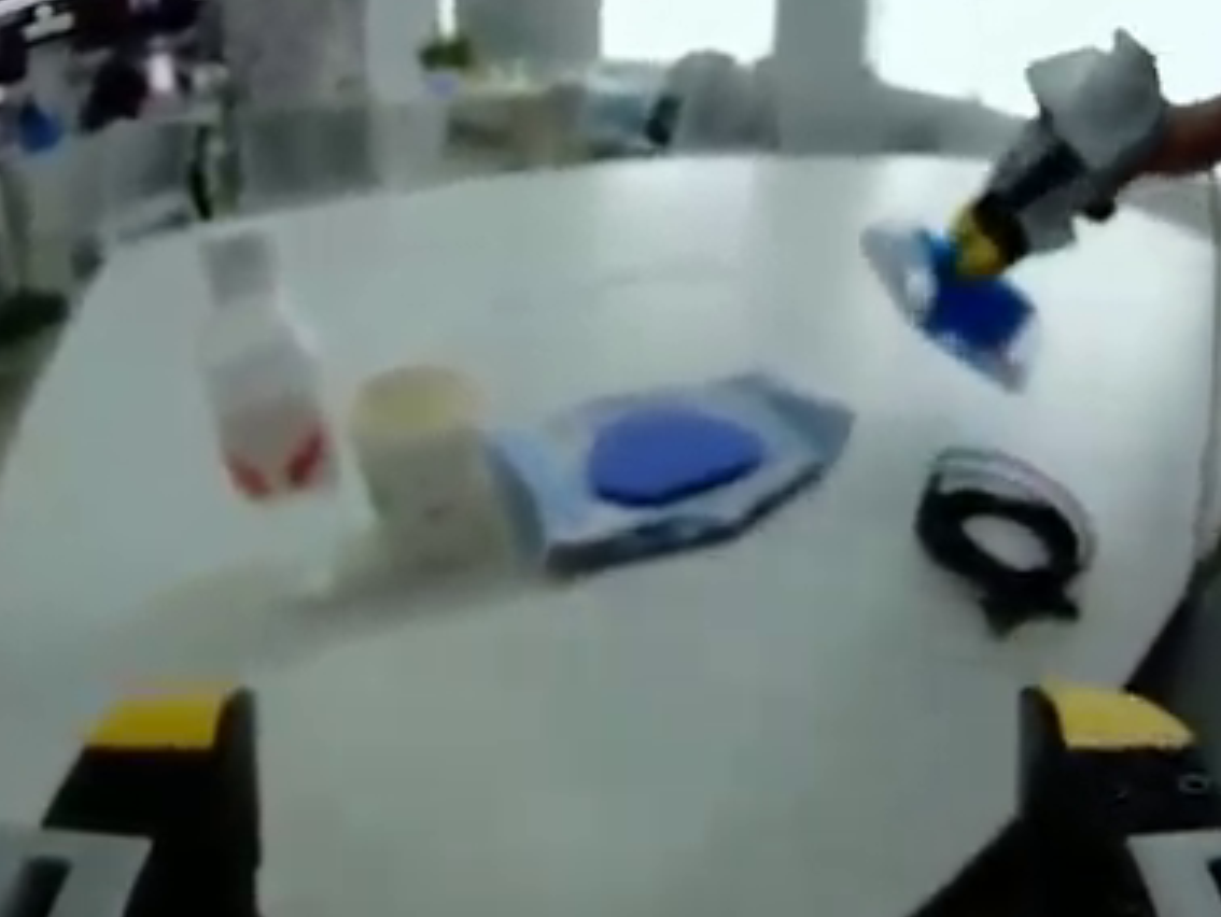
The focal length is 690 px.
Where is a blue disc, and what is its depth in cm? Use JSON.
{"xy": [654, 453], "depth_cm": 40.3}
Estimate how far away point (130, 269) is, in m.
0.755
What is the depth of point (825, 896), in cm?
18.8
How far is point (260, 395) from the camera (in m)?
0.251
